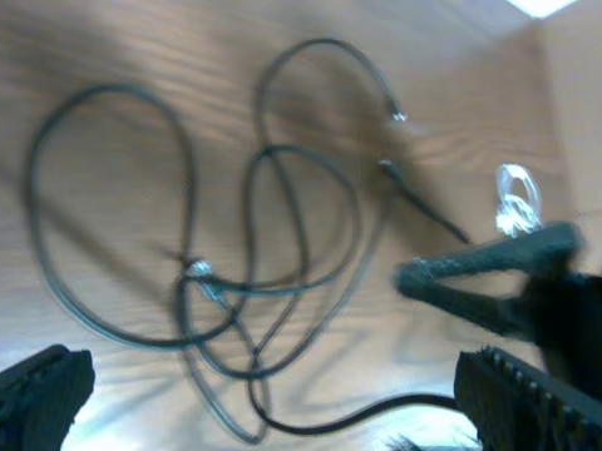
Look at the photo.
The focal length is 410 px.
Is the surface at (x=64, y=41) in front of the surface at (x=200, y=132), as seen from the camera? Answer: Yes
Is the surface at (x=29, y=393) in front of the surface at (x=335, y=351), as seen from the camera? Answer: Yes
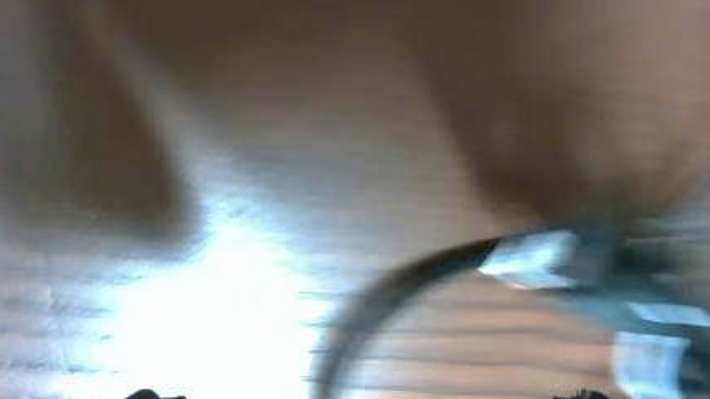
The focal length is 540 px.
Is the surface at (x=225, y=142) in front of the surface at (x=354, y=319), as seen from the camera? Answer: Yes
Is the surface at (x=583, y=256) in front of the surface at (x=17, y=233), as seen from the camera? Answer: No
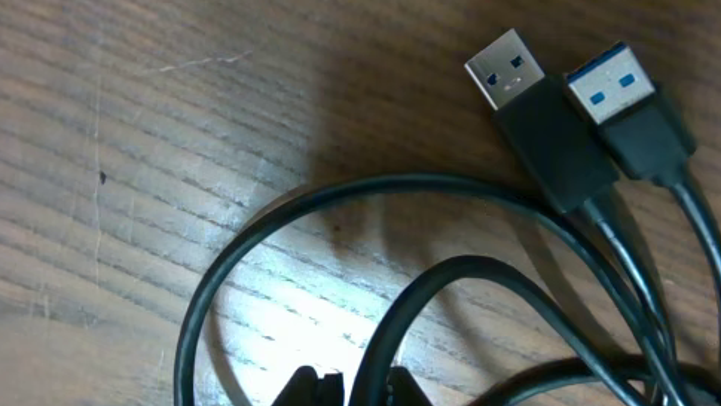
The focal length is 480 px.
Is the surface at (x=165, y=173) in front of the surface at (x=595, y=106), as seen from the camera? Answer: No
